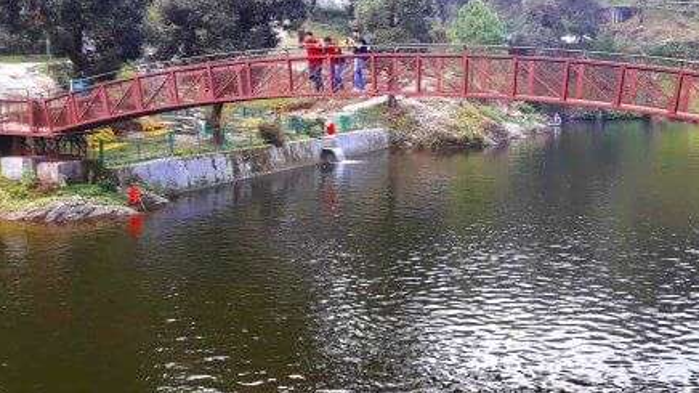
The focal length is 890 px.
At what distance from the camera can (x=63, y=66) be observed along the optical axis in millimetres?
54717

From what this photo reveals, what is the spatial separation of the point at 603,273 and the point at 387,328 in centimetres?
895

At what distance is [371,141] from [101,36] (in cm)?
2217

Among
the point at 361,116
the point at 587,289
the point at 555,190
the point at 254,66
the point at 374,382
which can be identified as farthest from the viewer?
the point at 361,116

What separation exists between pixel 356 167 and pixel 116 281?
92.2 feet

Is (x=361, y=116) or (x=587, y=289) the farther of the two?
(x=361, y=116)

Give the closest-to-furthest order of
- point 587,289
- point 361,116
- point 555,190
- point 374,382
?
point 374,382 < point 587,289 < point 555,190 < point 361,116

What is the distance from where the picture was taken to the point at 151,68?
46.0 metres

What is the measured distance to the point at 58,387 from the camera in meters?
20.9

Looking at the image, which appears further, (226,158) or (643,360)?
(226,158)

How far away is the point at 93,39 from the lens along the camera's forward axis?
47645mm

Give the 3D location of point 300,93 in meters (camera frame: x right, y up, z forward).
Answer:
(-1.85, 3.92, 34.06)

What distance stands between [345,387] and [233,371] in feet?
9.34

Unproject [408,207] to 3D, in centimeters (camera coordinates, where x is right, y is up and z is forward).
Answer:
(275, -52, 4155)

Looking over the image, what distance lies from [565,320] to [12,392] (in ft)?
46.5

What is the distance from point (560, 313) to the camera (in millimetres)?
25314

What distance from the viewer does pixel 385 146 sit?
65.1 m

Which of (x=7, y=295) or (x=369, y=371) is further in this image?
(x=7, y=295)

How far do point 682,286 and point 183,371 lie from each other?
51.9ft

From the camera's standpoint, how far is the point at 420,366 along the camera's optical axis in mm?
21823

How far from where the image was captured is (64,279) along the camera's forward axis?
29.3m

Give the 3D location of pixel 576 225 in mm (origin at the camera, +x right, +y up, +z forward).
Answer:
(9629, -1238, 37135)

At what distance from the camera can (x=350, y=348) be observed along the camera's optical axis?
76.4 ft
